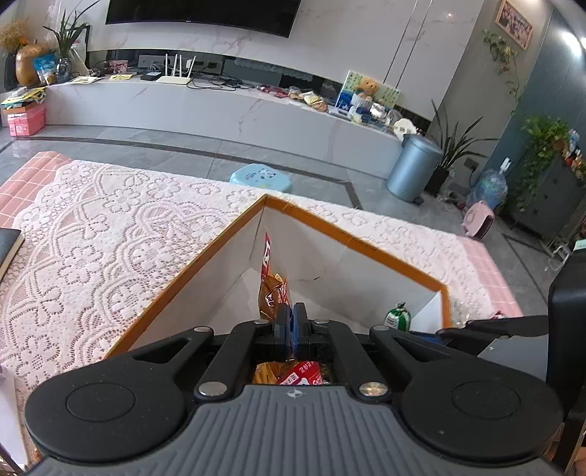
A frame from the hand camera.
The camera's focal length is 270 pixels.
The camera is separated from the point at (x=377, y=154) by 5.3ft.
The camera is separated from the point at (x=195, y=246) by 1.1ft.
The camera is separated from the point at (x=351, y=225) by 1.6ft.
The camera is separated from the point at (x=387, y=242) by 1.6ft.
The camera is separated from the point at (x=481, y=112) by 5.3ft.
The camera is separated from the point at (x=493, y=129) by 5.6ft.
